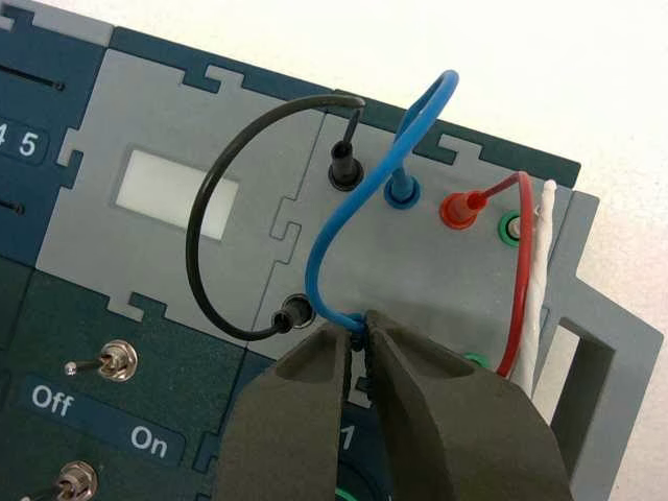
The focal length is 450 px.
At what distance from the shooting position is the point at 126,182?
0.607 feet

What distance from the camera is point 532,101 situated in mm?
251

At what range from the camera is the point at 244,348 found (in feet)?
0.586

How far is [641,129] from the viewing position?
0.245 metres

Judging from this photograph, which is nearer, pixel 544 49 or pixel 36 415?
pixel 36 415

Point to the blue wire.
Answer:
[316, 257]

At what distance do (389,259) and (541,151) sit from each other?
70 mm

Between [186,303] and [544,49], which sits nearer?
[186,303]

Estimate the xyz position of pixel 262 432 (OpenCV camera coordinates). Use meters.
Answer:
(-0.011, 0.029, 0.071)

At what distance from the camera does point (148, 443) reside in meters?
0.181

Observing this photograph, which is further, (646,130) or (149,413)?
(646,130)

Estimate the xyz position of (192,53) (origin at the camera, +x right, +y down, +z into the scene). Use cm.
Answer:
(-5.9, -8.2, 18.3)

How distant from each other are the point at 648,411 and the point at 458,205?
7.21 inches

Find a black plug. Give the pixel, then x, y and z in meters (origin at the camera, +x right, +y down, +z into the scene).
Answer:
(343, 168), at (0.003, -0.028, 0.153)

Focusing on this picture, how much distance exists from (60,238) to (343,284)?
122 mm

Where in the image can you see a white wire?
(535, 293)

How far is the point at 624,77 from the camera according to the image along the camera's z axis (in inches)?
9.70

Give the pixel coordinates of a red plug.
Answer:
[461,209]

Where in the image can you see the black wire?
[194,235]

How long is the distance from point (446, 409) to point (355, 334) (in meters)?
0.059

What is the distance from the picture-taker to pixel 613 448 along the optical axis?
16.2 cm

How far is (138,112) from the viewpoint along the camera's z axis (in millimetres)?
185
